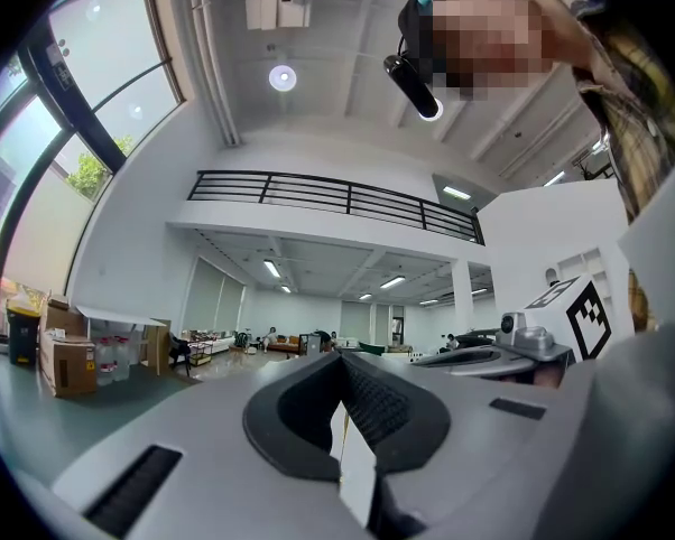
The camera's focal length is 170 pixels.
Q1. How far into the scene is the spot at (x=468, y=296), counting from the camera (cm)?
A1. 260.1

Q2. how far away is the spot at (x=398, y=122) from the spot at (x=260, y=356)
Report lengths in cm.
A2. 823.3

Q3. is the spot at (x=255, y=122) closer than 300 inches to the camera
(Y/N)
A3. Y

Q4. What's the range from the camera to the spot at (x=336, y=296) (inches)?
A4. 266.3

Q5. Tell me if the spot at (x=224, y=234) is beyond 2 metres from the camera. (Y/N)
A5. Y

